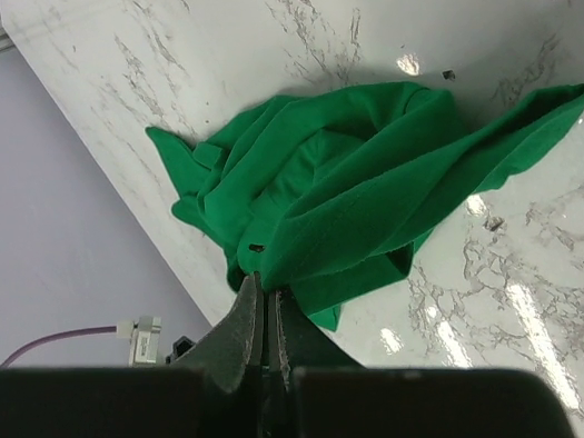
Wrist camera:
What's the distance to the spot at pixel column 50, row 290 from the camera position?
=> About 81.5 cm
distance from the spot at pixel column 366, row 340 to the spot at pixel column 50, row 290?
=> About 66.5 cm
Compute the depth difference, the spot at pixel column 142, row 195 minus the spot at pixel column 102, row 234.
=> About -15.3 cm
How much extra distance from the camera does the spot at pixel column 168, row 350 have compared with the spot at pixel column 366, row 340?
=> About 49.6 cm
